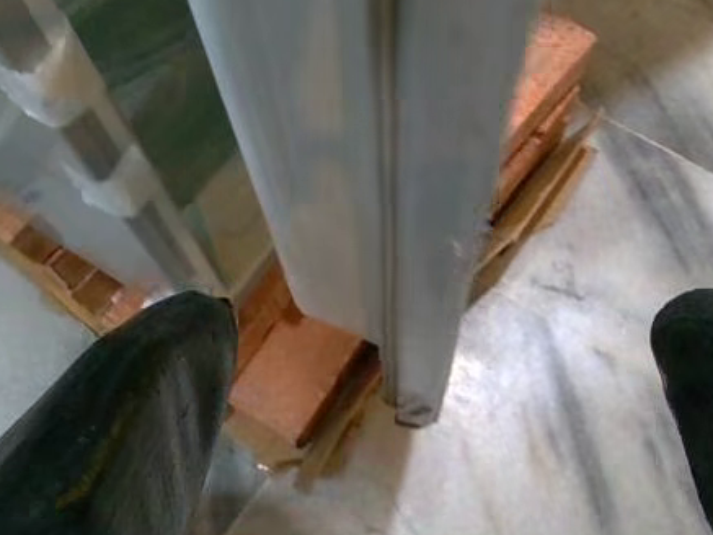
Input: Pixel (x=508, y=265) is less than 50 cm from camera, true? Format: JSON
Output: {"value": false}
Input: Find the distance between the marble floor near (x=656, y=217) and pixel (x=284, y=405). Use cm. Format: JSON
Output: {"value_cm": 53.9}
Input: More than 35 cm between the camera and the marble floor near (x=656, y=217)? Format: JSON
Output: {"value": true}
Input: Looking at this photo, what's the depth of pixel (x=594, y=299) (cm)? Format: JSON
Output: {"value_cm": 80.3}
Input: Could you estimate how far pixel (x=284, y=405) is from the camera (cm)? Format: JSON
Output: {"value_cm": 68.6}
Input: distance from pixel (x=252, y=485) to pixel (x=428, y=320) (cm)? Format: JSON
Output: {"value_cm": 42.5}
